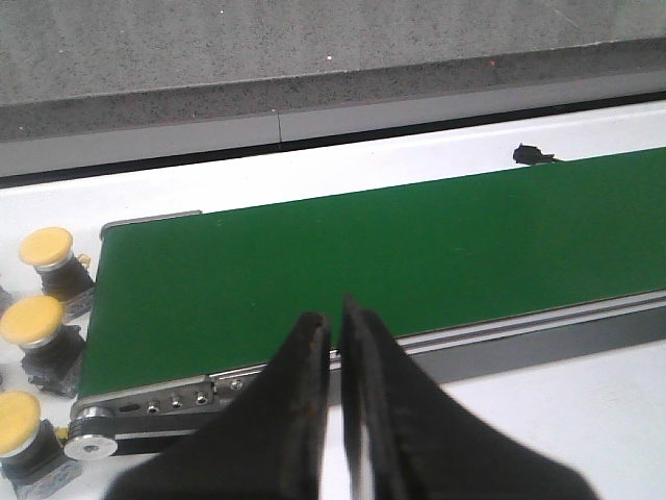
Comparing how far the surface at (426, 329) and the surface at (5, 177) are from the camera, the nearer is the surface at (426, 329).
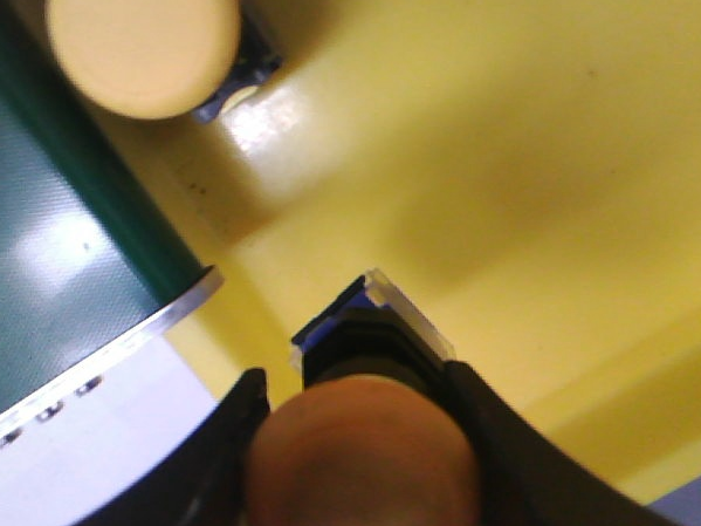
Comparing how far the surface at (258, 430) and the surface at (294, 323) are from the camera, the nearer is the surface at (258, 430).
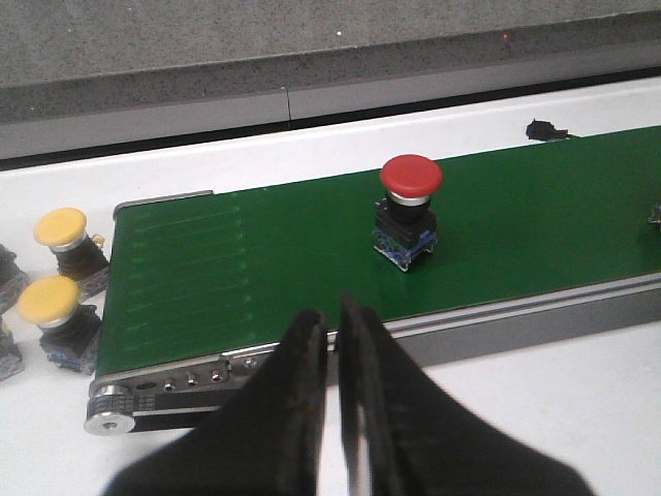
Comparing how far the surface at (187, 329) and the surface at (442, 405) are from the camera, the nearer is the surface at (442, 405).
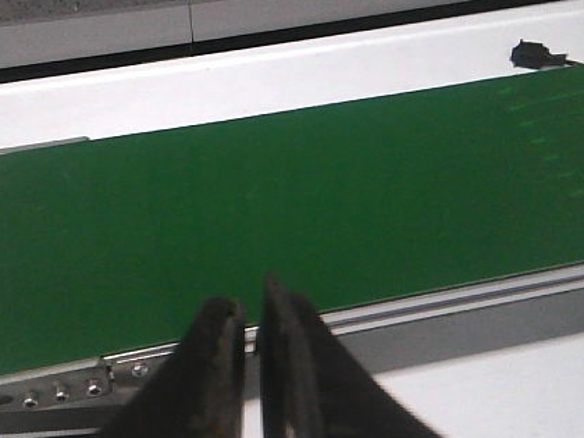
Comparing how far the surface at (102, 244) and the surface at (13, 378) are from the camera, the nearer is the surface at (13, 378).
